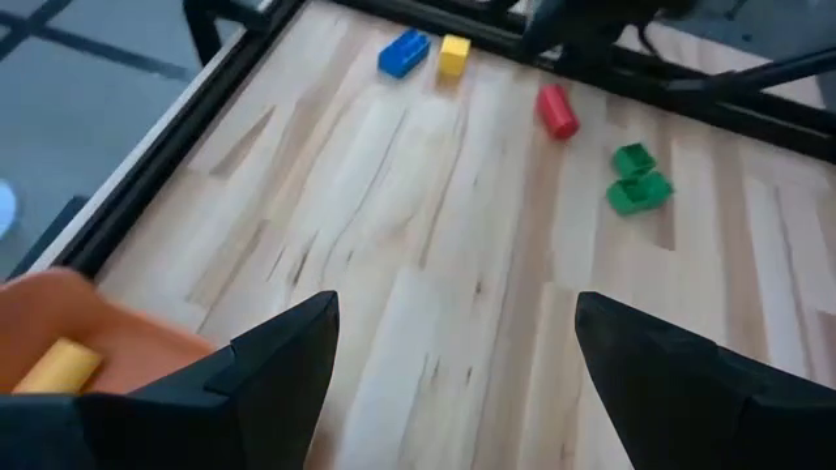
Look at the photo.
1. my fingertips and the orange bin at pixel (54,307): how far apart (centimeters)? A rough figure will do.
29 centimetres
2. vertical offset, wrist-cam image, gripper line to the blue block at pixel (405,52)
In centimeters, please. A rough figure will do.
up 9 centimetres
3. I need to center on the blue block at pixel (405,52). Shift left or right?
left
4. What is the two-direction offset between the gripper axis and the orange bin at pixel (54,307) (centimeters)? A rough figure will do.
left 24 centimetres; down 8 centimetres
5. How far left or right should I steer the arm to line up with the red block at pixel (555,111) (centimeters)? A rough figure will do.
right 14 centimetres
